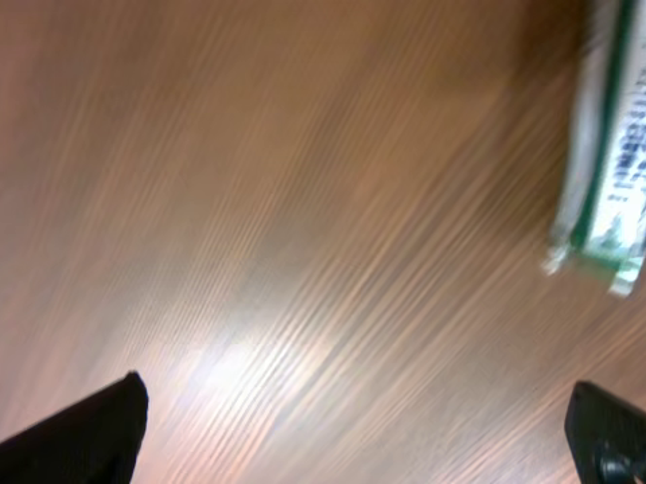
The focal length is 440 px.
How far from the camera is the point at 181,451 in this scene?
24.8 cm

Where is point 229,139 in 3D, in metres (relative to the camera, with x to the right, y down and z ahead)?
(-0.039, -0.044, 0.189)

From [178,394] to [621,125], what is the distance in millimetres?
230

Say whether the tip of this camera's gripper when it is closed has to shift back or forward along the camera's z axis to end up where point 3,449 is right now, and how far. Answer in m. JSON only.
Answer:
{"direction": "back", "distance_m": 0.028}

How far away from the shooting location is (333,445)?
0.701ft

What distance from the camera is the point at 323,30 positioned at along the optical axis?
165mm

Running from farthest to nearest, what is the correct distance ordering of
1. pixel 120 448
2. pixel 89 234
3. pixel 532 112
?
1. pixel 89 234
2. pixel 532 112
3. pixel 120 448

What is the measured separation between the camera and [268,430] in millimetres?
224

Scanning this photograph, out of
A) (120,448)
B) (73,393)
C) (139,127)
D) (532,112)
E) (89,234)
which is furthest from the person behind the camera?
(73,393)

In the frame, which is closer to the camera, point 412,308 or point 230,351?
point 412,308

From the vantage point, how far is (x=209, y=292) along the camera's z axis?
213 millimetres

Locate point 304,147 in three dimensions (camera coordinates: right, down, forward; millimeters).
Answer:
(-7, -39, 179)

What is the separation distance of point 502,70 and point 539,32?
0.016m

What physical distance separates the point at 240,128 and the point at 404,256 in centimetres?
8.7

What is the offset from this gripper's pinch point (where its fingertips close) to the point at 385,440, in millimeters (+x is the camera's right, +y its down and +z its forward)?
(22, 59, 108)

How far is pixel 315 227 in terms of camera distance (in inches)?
7.35

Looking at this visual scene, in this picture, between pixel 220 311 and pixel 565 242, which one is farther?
pixel 220 311

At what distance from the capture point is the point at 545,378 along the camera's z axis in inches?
6.70

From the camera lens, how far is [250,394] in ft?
0.725

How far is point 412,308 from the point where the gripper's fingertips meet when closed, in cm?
9.3

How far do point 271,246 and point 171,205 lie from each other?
5.2 cm

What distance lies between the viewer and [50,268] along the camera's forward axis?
24.3cm

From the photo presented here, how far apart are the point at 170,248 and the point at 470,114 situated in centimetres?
14.7

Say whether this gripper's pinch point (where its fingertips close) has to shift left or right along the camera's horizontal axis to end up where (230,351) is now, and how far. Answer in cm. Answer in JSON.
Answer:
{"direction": "left", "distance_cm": 5.2}

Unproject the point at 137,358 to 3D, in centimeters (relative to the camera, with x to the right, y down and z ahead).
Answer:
(-9.8, 6.2, 23.9)

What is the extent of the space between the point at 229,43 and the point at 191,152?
0.049 m

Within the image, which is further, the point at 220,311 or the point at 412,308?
the point at 220,311
